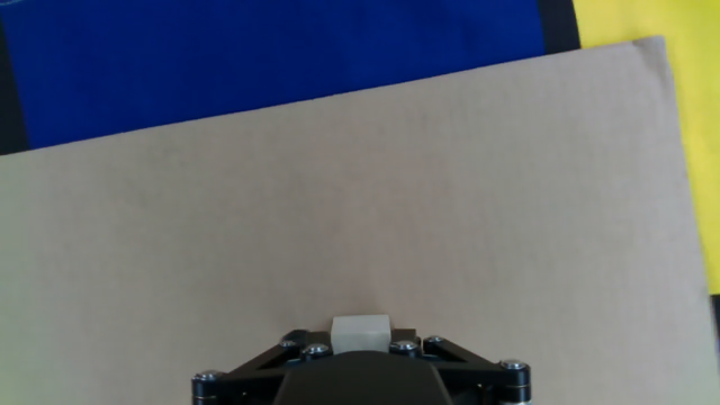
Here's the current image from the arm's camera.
Give the depth of point (x=586, y=380) relative to the camera.
Options: 285 mm | 199 mm
Answer: 285 mm
What depth would a depth sensor at the camera report for point (x=251, y=131)?
Options: 277 mm | 132 mm | 581 mm | 1218 mm
Answer: 277 mm
Estimate the distance between the camera and point (x=647, y=294).
Options: 438 mm | 282 mm
Answer: 282 mm
Tell me how far into the scene point (x=425, y=19) sits, measured from the camera.
Options: 276 mm | 426 mm
Answer: 276 mm
Not the pixel distance, the real one: how far is point (x=676, y=298) from point (x=586, y=380)?
Options: 194 mm | 331 mm | 114 mm | 67 mm
Answer: 67 mm
